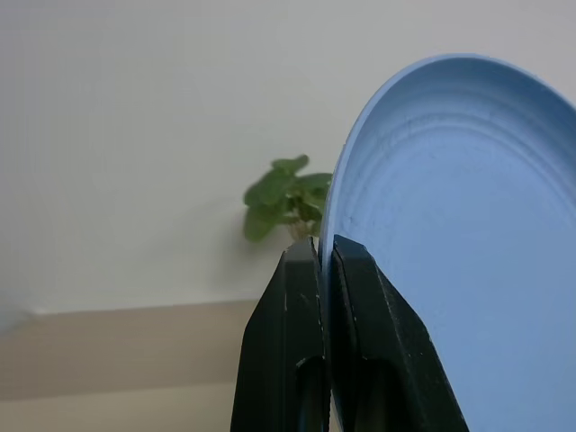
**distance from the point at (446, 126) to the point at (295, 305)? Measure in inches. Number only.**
4.8

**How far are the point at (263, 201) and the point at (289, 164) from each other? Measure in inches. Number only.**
2.5

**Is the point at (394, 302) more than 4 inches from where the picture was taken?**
nope

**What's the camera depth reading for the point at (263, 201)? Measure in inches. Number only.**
18.8

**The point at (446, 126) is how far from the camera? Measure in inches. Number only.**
6.0

